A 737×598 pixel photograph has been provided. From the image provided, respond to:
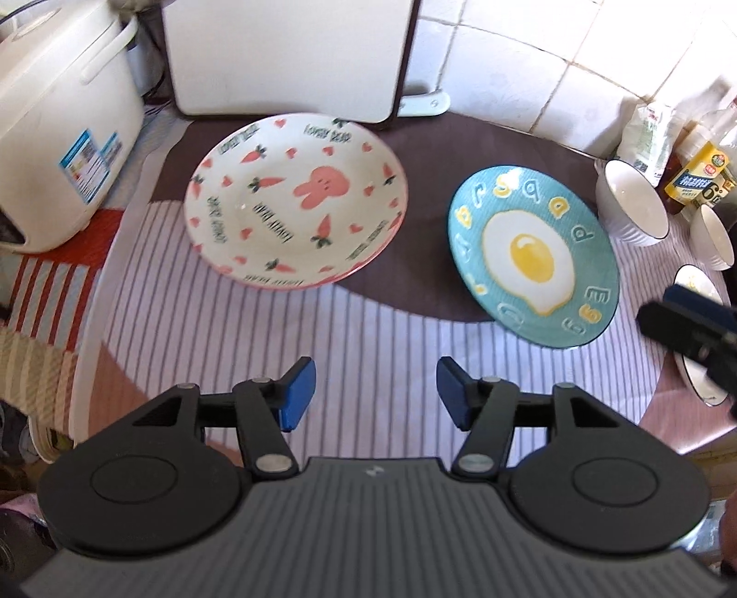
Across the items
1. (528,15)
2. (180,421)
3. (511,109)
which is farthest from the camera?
(511,109)

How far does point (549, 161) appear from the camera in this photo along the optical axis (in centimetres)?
41.5

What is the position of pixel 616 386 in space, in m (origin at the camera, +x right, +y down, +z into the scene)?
(0.278, 0.114, 0.304)

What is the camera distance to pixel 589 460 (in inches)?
2.11

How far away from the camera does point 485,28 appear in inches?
11.50

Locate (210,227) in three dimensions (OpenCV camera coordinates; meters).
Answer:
(-0.152, -0.055, 0.307)

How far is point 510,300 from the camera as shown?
0.31 metres

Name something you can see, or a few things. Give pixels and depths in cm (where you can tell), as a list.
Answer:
- teal fried-egg plate [535,255]: 33.3 cm
- white ribbed bowl [631,207]: 36.9 cm
- white rice cooker [60,124]
- rabbit-and-carrot plate [295,198]: 34.4 cm

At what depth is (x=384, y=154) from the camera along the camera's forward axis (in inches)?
13.40

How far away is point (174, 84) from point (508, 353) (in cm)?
47.9

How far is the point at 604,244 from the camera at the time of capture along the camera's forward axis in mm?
322

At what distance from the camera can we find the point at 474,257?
1.045ft

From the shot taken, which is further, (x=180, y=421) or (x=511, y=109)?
(x=511, y=109)

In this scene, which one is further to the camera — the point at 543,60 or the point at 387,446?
the point at 543,60

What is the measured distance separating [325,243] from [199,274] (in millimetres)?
128

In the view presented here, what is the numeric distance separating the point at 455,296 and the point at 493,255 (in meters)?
0.06

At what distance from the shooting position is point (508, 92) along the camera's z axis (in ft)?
1.23

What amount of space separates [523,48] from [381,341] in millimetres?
370
